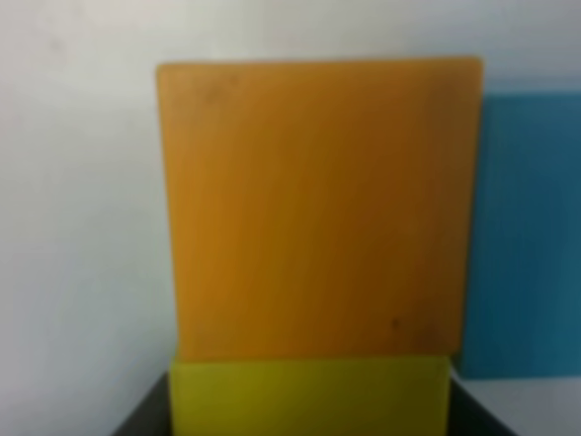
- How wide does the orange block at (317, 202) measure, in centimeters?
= 4.7
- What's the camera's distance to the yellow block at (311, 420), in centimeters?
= 10.9
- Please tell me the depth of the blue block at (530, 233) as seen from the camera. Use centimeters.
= 10.3
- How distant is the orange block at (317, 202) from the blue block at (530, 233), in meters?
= 0.037
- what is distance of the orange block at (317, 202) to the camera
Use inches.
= 3.8
